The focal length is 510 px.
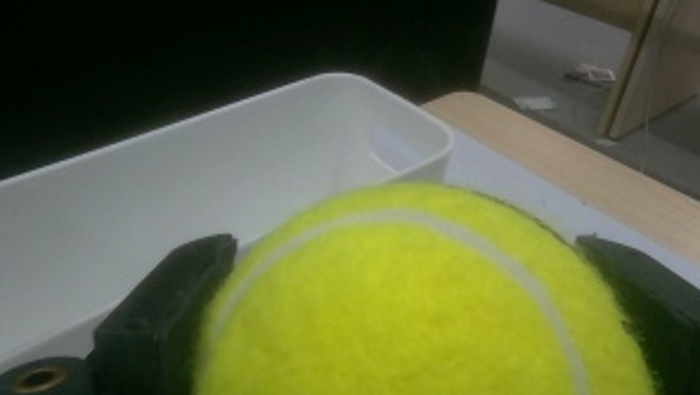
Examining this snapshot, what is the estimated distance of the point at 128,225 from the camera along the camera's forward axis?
0.829ft

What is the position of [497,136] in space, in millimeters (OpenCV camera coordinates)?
(134, -55, 467)

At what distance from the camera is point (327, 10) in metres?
1.244

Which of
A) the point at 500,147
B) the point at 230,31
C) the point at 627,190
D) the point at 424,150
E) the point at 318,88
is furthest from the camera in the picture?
the point at 230,31

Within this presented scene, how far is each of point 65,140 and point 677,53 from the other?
5.593 feet

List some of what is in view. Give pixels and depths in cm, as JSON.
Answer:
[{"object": "tennis ball", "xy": [424, 358], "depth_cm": 5.0}, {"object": "bin", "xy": [140, 211], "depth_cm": 25.4}]

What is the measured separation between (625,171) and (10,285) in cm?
43.7

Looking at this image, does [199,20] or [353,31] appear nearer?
[199,20]

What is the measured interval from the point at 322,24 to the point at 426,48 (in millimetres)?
288

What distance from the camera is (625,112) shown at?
1.612m

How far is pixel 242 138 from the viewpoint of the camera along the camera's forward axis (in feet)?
0.899

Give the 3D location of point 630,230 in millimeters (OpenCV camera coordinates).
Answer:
(185, 22, 335)

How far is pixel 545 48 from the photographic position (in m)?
2.221

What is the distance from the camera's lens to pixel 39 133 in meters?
1.031

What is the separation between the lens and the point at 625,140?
167.2 cm

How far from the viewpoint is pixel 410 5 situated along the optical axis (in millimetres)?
1304

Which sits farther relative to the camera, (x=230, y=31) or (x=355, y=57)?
(x=355, y=57)

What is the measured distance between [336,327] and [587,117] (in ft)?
6.324
